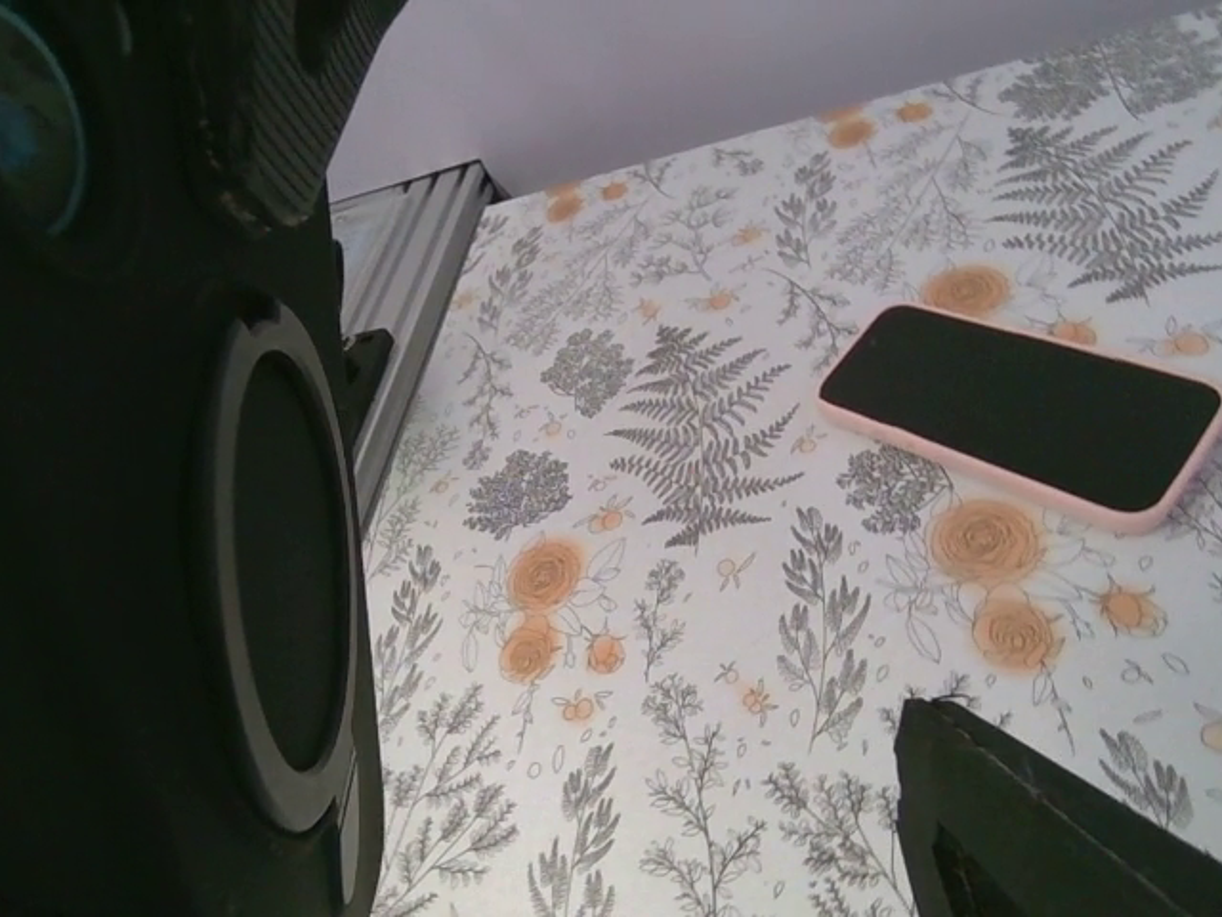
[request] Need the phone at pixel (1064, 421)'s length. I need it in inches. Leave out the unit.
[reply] 5.8
